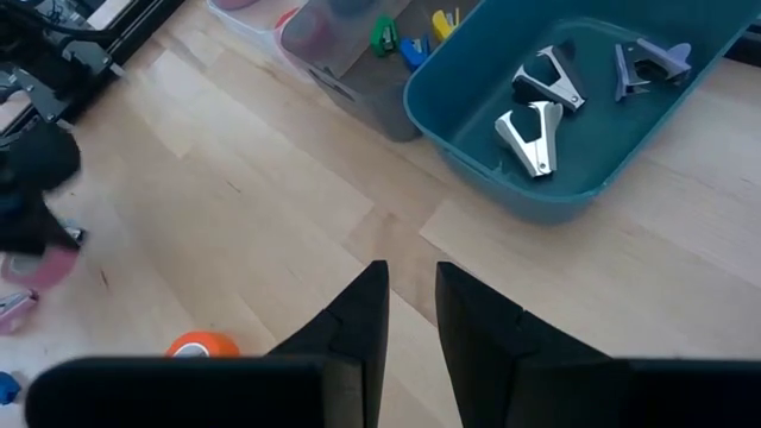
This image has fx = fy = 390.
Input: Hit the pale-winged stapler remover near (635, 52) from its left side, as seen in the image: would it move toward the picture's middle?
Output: No.
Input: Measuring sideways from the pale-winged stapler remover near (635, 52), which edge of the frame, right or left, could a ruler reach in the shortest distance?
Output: Right.
